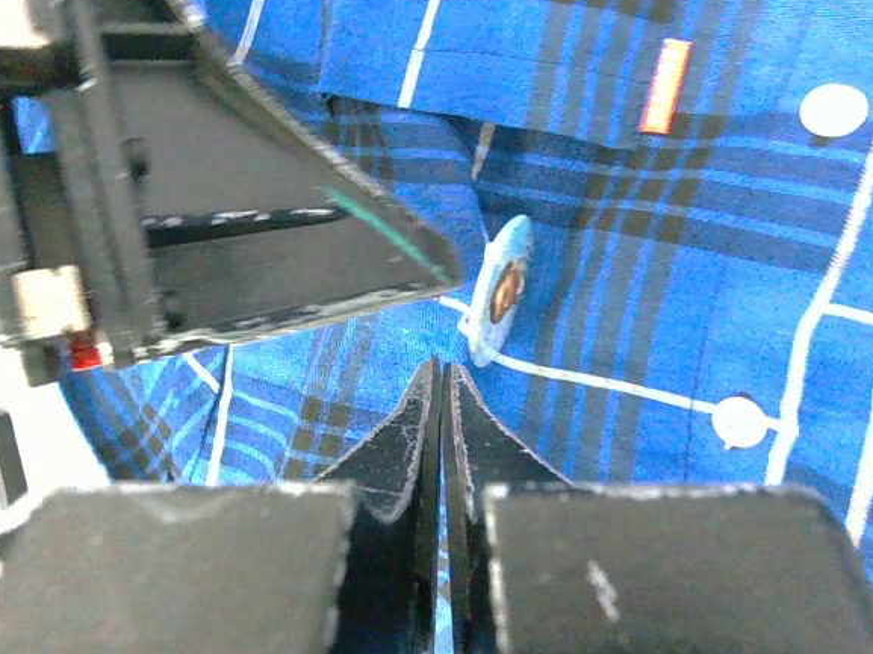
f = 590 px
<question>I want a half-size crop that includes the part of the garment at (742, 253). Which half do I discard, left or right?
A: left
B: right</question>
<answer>A</answer>
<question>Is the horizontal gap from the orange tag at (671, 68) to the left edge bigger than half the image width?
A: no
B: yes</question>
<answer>B</answer>
